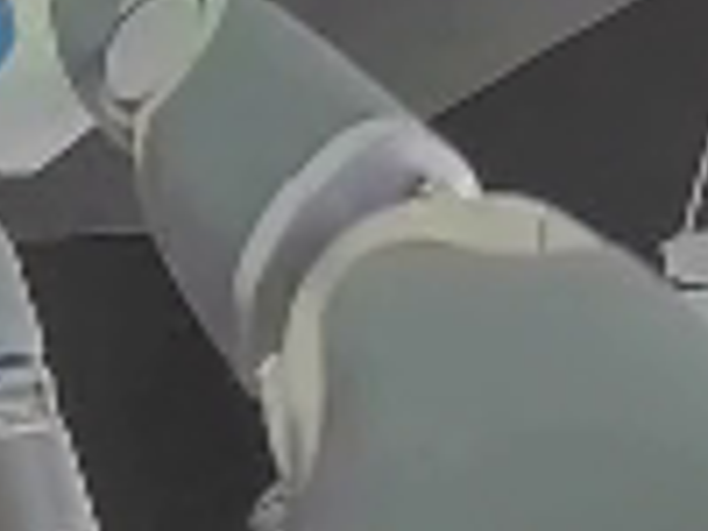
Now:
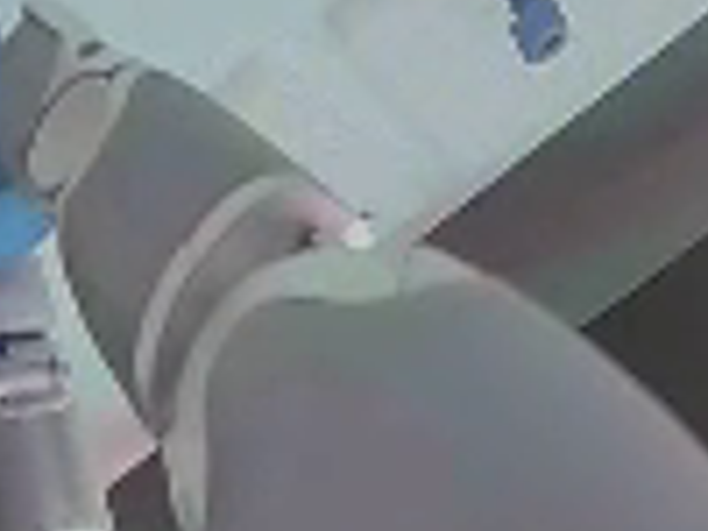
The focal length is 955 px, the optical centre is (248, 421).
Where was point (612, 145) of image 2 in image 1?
out of view
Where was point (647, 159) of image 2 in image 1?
out of view
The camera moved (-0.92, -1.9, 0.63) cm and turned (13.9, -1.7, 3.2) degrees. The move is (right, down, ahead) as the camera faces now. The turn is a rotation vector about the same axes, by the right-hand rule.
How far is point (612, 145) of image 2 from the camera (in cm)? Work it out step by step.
Match in image 1: out of view, so can't triangulate
Estimated depth: about 40.1 cm
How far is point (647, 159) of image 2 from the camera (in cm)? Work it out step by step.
Match in image 1: out of view, so can't triangulate
Estimated depth: about 44.4 cm
